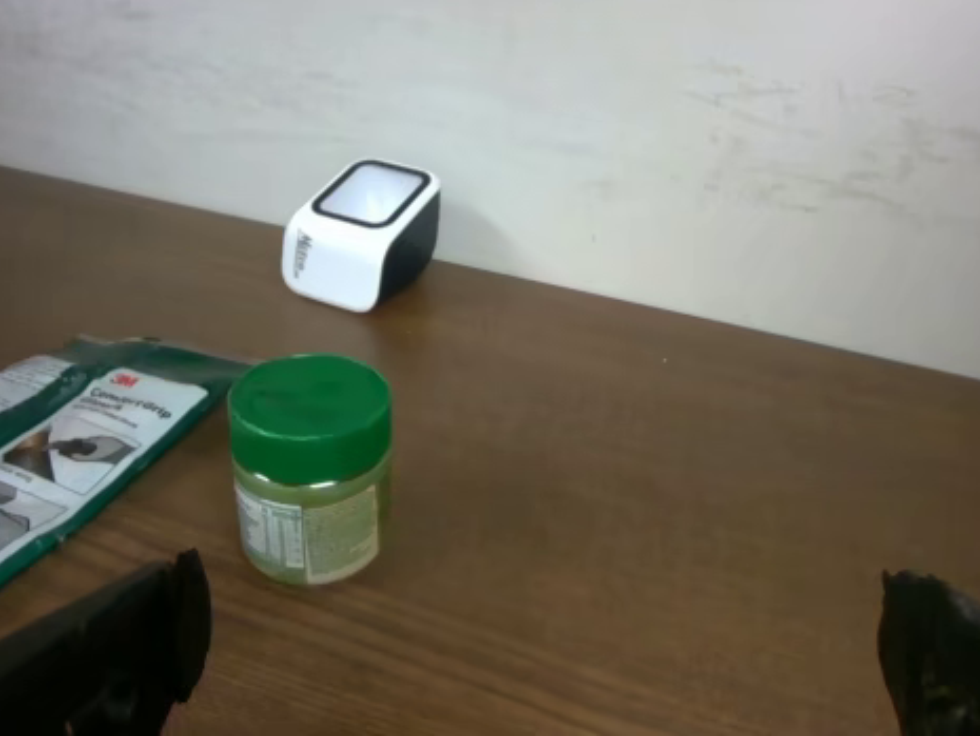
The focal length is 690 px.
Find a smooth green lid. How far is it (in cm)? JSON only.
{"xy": [312, 397], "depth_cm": 28.3}
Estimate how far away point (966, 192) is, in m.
0.512
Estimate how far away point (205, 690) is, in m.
0.254
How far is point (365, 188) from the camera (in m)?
0.561
